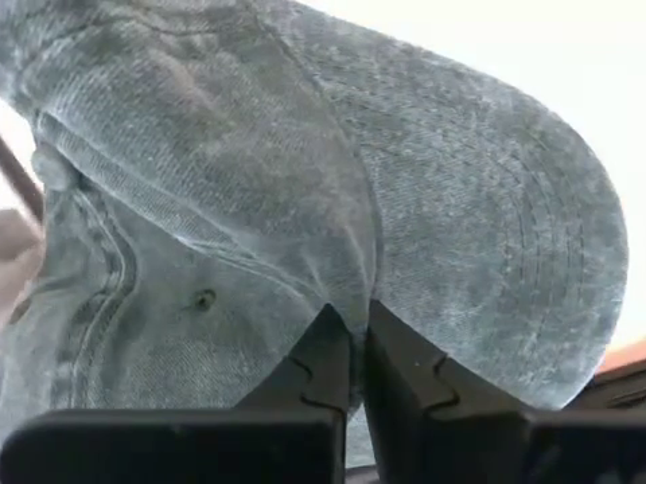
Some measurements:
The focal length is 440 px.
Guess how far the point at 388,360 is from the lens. 73mm
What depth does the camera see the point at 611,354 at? 252mm
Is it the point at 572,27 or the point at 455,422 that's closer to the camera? The point at 455,422
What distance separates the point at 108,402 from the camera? 128mm
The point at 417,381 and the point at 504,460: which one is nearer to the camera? The point at 504,460
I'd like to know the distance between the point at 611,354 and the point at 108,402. 262mm
